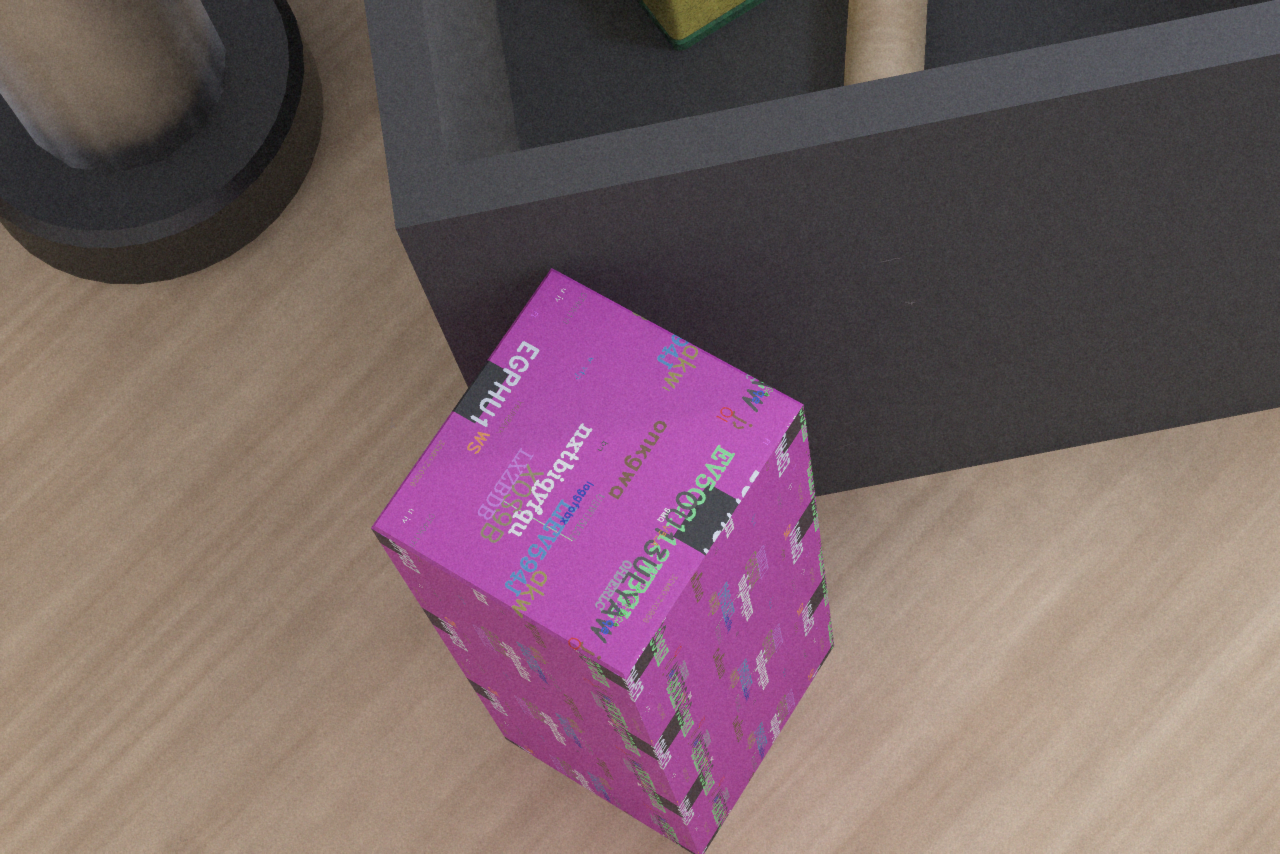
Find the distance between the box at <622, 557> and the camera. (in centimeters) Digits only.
53.7

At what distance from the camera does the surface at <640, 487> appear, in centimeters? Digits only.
54.3

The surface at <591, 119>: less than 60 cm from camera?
nope

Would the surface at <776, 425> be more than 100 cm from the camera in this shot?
nope

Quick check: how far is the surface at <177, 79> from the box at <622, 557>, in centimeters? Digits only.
28.4

